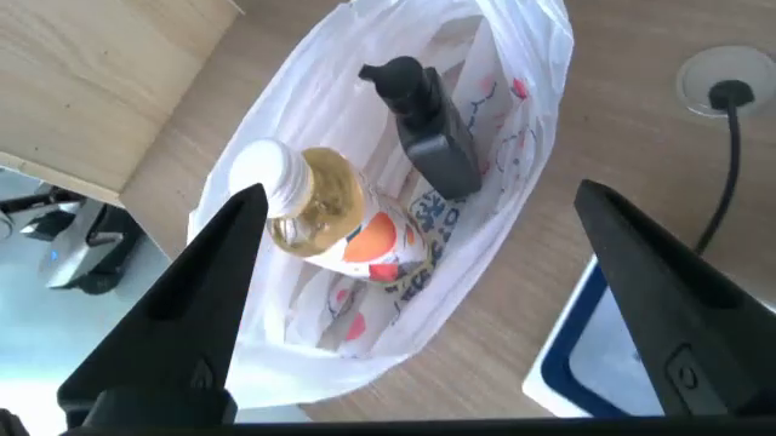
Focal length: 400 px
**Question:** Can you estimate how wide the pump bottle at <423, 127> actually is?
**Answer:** Around 4.4 cm.

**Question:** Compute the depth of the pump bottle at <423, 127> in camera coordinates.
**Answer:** Around 26.3 cm.

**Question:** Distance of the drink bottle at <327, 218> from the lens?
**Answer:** Around 22.0 cm.

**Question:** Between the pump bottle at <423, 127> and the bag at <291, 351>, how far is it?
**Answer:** Around 19.5 cm.

